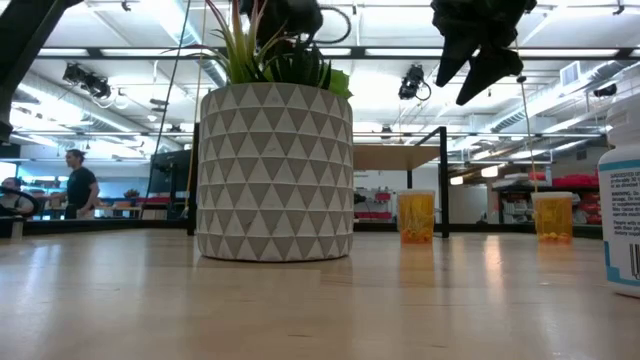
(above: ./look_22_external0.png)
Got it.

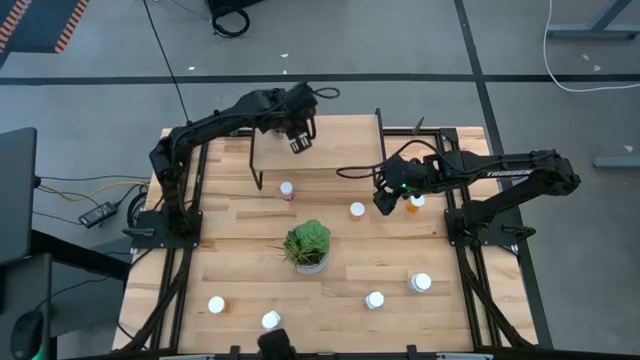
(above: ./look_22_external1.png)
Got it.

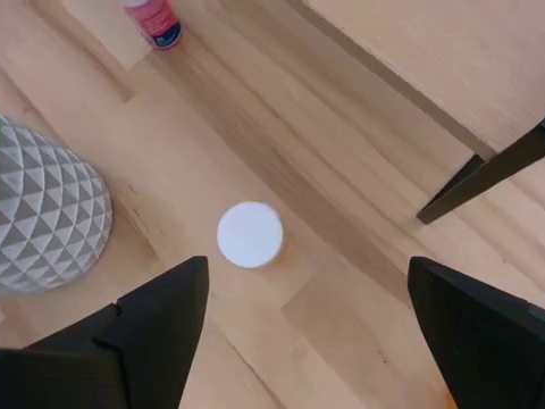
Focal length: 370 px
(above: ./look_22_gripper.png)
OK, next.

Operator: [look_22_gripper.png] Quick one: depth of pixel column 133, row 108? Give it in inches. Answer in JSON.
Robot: {"estimate_in": 14.1}
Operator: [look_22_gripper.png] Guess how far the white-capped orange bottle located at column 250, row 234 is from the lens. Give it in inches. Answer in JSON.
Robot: {"estimate_in": 9.8}
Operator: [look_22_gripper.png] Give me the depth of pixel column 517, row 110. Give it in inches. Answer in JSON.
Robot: {"estimate_in": 6.3}
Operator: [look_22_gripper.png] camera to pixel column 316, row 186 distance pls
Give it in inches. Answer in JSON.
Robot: {"estimate_in": 12.5}
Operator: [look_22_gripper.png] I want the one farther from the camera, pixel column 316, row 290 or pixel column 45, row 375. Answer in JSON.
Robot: {"estimate": "pixel column 316, row 290"}
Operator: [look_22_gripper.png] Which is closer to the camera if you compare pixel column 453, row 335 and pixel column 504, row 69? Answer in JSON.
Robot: {"estimate": "pixel column 453, row 335"}
